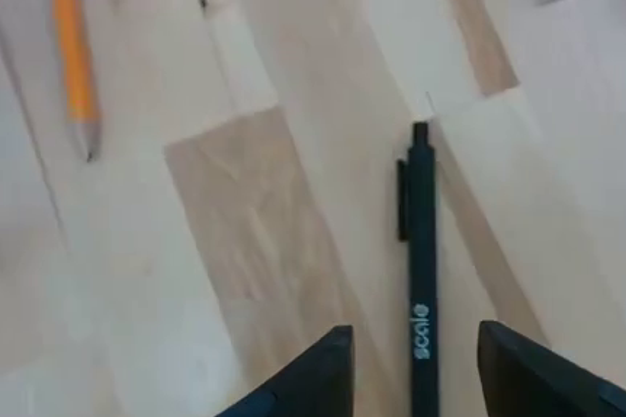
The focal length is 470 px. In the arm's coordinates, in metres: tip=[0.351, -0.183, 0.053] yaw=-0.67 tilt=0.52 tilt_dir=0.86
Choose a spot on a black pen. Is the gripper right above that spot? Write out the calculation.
Black pen: at (416, 169)
Spot straight below the gripper: (396, 344)
Error right in the picture ~ 0.007 m
Error up in the picture ~ 0.062 m
Picture right, in the arm's axes = (cos(yaw), sin(yaw)) = (cos(-0.67), sin(-0.67)) = (0.784, -0.621)
Picture up, in the arm's axes = (-sin(yaw), cos(yaw)) = (0.621, 0.784)
Move = error right * picture right + error up * picture up = 0.007 * (0.784, -0.621) + 0.062 * (0.621, 0.784) = (0.044, 0.044) m
Goal = tip + move = (0.351, -0.183) + (0.044, 0.044) = (0.395, -0.139) m
Distance to move = sqrt(0.044**2 + 0.044**2) = 0.062 m
Lined up (within 0.02 m)? 0.062 >= 0.02, so no
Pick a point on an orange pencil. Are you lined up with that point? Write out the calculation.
Orange pencil: at (73, 41)
Spot straight below the gripper: (396, 344)
Error right in the picture ~ -0.125 m
Error up in the picture ~ 0.116 m
Picture right, in the arm's axes = (cos(yaw), sin(yaw)) = (cos(-0.67), sin(-0.67)) = (0.784, -0.621)
Picture up, in the arm's axes = (-sin(yaw), cos(yaw)) = (0.621, 0.784)
Move = error right * picture right + error up * picture up = -0.125 * (0.784, -0.621) + 0.116 * (0.621, 0.784) = (-0.026, 0.169) m
Goal = tip + move = (0.351, -0.183) + (-0.026, 0.169) = (0.325, -0.014) m
Distance to move = sqrt((-0.026)**2 + 0.169**2) = 0.171 m
Lined up (within 0.02 m)? 0.171 >= 0.02, so no
